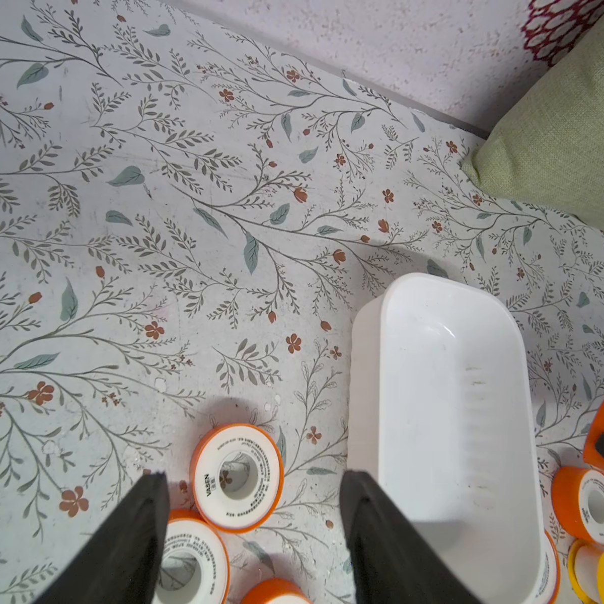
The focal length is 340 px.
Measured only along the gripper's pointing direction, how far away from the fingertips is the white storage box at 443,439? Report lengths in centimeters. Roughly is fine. 18 cm
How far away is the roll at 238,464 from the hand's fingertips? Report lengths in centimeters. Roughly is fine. 19 cm
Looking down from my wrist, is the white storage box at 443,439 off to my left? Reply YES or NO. NO
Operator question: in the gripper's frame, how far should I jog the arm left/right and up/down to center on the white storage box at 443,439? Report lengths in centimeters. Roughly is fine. right 18 cm, then down 18 cm
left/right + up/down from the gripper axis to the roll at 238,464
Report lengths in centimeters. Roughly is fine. left 2 cm, then down 14 cm
